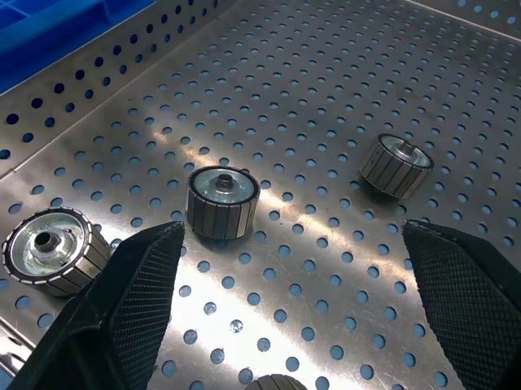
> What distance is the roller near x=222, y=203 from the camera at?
16.1 cm.
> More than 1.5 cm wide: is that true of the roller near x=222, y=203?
Yes.
